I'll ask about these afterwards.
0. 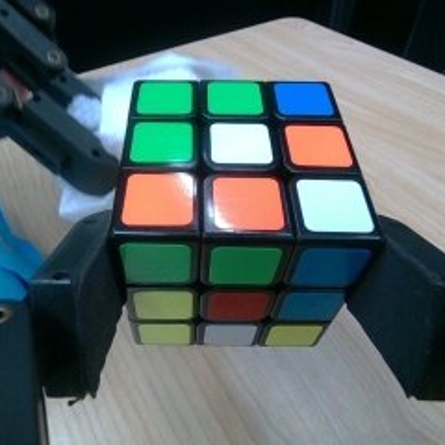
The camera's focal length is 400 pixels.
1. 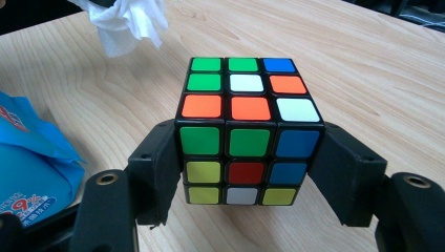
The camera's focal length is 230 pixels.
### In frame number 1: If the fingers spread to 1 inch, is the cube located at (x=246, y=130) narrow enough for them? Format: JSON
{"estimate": false}

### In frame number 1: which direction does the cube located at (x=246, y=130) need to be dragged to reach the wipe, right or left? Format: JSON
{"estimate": "left"}

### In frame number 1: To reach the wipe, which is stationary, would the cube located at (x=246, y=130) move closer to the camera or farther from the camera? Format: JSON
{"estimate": "farther"}

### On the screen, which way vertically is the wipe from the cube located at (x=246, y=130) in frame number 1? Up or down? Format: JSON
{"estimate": "up"}

